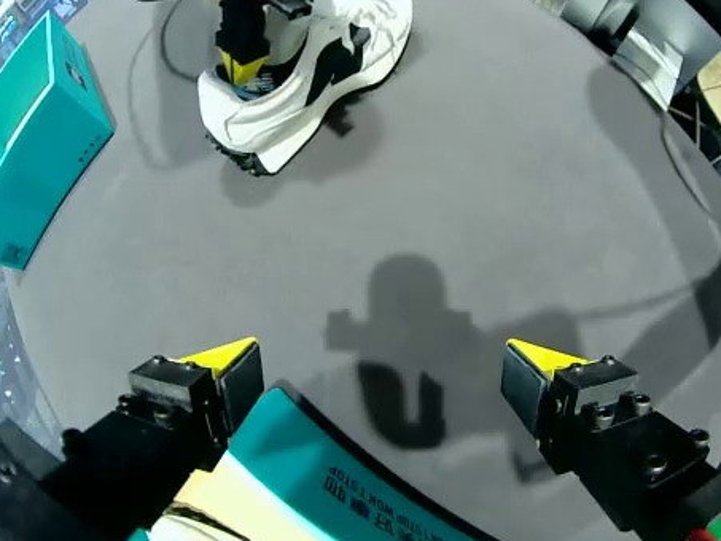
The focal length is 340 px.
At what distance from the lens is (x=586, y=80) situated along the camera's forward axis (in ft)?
1.051

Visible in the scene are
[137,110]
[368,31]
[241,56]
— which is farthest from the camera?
[137,110]

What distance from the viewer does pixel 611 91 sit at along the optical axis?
315 mm

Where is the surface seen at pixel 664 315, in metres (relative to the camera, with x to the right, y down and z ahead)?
(0.354, 0.071, 0.276)

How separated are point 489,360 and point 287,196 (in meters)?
0.252

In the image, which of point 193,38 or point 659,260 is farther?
point 193,38

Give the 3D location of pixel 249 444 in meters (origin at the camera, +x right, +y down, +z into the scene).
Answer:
(-0.072, 0.112, 0.186)

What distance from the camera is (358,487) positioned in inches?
9.16

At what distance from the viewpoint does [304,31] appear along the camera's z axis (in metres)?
0.230

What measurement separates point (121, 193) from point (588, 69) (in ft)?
2.125

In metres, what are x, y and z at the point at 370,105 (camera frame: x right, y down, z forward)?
(0.007, -0.177, 0.335)

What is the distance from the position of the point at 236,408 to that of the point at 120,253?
0.355 metres

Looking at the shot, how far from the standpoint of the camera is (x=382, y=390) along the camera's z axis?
297mm

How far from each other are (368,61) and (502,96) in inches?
6.31

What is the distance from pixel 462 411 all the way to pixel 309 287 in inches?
7.28

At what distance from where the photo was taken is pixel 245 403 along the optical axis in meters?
0.102

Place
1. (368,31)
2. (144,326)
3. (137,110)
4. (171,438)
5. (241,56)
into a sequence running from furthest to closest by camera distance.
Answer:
(137,110)
(144,326)
(368,31)
(241,56)
(171,438)

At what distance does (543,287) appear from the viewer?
296 millimetres

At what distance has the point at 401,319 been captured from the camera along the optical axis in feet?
0.997

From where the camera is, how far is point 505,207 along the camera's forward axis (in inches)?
12.18

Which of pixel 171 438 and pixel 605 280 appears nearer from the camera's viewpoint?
pixel 171 438

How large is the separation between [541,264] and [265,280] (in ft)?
0.890
